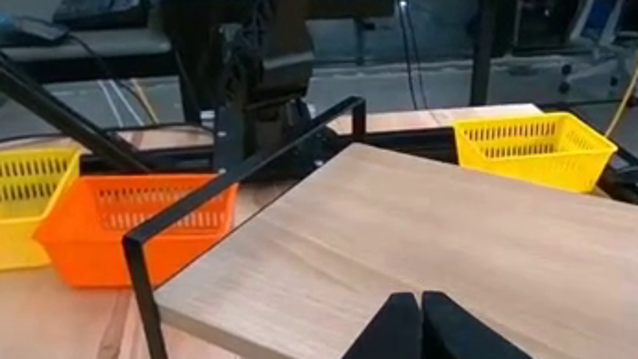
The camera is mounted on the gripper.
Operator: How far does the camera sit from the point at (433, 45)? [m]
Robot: approximately 3.892 metres
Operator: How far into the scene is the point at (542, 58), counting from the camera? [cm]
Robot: approximately 368.4 centimetres
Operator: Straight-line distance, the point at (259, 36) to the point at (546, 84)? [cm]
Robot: approximately 333.4 centimetres
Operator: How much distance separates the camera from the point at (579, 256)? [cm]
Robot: approximately 29.7 centimetres
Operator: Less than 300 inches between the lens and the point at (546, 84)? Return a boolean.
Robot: true
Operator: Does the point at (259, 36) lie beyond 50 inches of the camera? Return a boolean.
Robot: false
